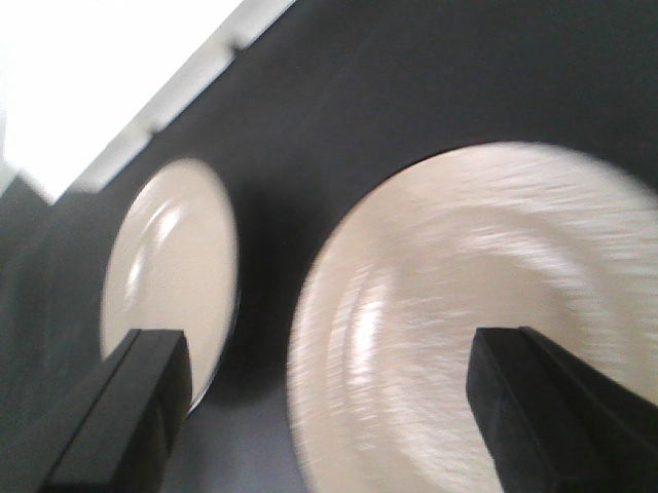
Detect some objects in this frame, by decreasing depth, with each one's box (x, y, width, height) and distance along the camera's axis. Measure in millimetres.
1. white panel: [0, 0, 239, 200]; 529 mm
2. beige plate: [101, 159, 136, 248]; 453 mm
3. beige plate: [289, 143, 369, 350]; 219 mm

